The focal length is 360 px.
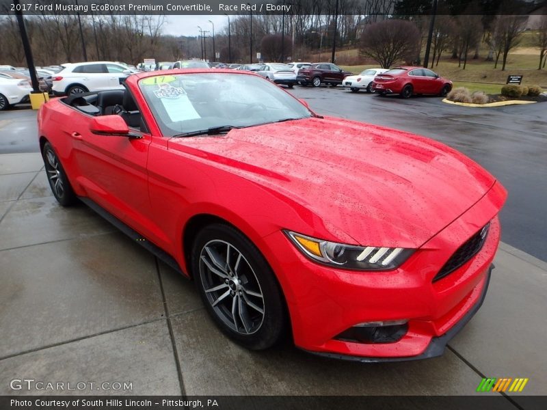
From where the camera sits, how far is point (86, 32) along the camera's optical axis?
53.3 meters

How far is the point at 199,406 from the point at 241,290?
0.60 m

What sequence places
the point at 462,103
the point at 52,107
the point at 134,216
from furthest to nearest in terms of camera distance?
the point at 462,103 → the point at 52,107 → the point at 134,216

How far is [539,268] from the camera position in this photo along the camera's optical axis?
295 cm

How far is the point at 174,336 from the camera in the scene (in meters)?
2.22

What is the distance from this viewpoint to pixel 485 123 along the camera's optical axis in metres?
10.8

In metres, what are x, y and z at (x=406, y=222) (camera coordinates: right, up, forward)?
(0.59, -0.08, 1.60)

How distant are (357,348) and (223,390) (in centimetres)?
74

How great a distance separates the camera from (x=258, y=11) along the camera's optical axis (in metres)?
68.9

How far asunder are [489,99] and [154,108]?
17711 millimetres

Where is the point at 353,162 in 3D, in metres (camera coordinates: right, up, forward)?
(0.45, 0.23, 2.02)

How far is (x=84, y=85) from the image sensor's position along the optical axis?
14984 mm

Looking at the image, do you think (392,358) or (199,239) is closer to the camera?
(392,358)

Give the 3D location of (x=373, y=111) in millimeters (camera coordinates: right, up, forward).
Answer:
(3822, 3587, 13789)

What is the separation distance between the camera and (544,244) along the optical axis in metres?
3.38

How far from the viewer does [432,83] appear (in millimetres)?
19281

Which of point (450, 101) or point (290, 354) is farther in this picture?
point (450, 101)

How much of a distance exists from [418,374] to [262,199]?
50.6 inches

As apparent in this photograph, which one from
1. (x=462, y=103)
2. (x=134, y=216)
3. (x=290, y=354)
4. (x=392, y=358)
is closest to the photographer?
(x=392, y=358)

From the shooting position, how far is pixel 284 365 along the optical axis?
6.58ft

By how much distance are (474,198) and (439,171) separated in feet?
0.77

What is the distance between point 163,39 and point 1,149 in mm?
76272

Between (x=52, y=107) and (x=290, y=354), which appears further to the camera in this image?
(x=52, y=107)
